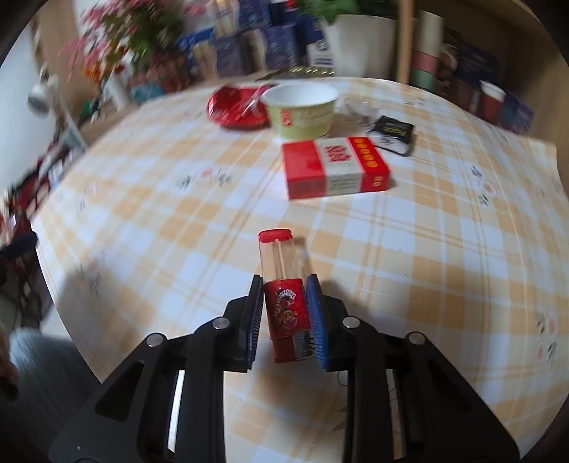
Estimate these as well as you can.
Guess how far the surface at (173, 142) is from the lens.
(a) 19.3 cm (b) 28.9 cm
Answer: (b) 28.9 cm
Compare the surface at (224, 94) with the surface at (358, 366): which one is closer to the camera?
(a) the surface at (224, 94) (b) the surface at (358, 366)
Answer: (b) the surface at (358, 366)
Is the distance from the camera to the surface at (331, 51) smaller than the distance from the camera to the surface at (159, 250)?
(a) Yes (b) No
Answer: (b) No
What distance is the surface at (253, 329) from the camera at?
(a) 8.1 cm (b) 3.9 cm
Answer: (a) 8.1 cm
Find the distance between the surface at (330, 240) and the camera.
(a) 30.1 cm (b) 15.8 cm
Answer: (b) 15.8 cm
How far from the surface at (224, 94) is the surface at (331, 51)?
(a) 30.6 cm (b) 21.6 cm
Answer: (a) 30.6 cm
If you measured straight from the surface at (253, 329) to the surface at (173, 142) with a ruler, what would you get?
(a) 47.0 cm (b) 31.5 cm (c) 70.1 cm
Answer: (b) 31.5 cm
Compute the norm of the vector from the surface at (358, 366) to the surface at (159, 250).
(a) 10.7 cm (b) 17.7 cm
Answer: (b) 17.7 cm
